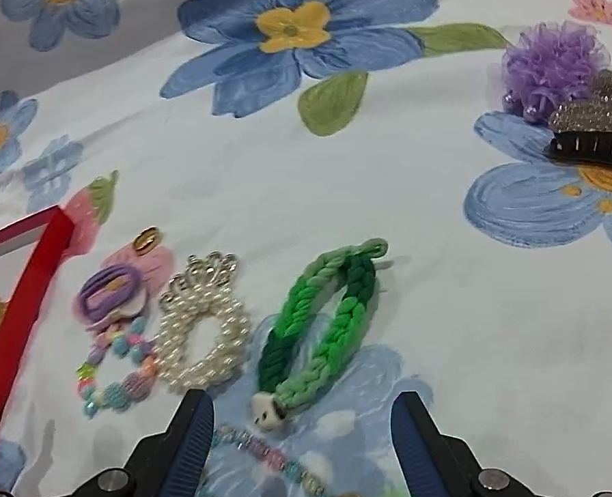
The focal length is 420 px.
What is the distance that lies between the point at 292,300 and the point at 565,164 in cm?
16.6

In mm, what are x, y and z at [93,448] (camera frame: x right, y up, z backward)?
(-113, -103, -184)

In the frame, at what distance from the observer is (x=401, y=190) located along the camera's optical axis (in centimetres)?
22.1

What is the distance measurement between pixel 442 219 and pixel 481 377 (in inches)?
3.26

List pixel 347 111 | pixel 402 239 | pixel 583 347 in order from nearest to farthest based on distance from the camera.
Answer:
1. pixel 583 347
2. pixel 402 239
3. pixel 347 111

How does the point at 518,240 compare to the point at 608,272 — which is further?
the point at 518,240

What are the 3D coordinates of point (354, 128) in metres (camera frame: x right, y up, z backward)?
(0.031, 0.079, -0.267)

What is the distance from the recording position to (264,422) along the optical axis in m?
0.156

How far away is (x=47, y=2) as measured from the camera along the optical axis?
0.378 meters

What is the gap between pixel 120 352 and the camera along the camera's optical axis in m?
0.219

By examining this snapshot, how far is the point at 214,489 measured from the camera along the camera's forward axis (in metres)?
0.151

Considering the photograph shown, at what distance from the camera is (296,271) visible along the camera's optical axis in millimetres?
209

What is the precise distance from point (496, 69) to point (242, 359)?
252 mm

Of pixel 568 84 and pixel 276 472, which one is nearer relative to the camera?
pixel 276 472

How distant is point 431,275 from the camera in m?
0.181

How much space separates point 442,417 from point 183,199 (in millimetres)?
221

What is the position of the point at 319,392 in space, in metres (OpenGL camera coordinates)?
(0.006, -0.059, -0.166)

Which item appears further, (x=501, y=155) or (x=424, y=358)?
(x=501, y=155)

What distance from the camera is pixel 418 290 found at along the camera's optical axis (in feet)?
0.588

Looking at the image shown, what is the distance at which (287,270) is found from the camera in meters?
0.211

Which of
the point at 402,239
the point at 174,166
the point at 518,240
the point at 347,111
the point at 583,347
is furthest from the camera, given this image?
the point at 174,166

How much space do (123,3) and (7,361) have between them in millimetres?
400

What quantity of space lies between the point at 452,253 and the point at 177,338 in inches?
5.60
